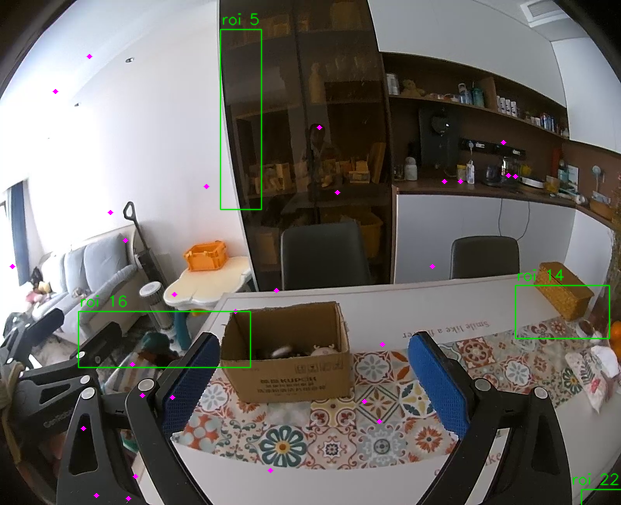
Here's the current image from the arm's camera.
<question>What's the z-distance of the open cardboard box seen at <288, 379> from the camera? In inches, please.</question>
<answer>15.7</answer>
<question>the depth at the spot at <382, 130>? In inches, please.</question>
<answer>41.8</answer>
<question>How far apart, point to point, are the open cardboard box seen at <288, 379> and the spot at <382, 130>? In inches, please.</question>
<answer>47.1</answer>
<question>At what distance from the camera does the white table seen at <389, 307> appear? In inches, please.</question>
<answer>27.4</answer>
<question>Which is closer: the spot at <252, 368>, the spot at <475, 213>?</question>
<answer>spot at <252, 368></answer>
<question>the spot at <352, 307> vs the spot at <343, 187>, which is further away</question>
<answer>spot at <343, 187></answer>
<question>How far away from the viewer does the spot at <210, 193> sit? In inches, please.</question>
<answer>62.8</answer>
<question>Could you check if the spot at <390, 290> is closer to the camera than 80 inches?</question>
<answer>Yes</answer>
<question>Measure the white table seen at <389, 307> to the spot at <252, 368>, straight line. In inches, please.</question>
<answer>18.2</answer>
